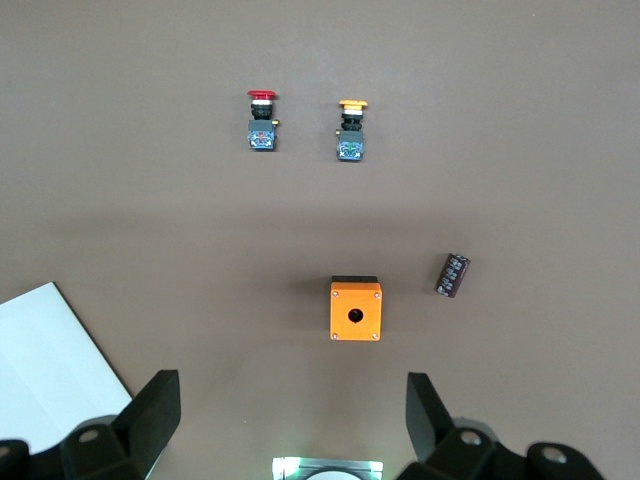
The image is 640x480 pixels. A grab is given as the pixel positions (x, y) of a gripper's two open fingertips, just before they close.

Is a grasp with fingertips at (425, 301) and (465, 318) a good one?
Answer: No

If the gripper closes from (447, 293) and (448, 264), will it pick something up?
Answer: No

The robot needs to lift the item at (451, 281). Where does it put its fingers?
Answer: [[434, 267], [467, 277]]

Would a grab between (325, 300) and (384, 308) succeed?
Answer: Yes

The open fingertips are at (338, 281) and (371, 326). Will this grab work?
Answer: No

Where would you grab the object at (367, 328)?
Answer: [[325, 306], [385, 307]]

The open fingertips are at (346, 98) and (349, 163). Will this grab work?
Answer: Yes

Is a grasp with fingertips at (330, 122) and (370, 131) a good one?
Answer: Yes

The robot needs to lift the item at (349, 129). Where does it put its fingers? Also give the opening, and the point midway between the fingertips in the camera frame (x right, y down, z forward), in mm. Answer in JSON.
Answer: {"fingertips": [[328, 129], [369, 133]], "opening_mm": 57, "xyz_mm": [37, -155, 545]}

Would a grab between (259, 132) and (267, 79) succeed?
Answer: No

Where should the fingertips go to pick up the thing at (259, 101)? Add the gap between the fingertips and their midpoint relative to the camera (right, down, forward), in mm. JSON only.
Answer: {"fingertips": [[245, 117], [284, 118]], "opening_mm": 55, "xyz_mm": [-81, -174, 545]}

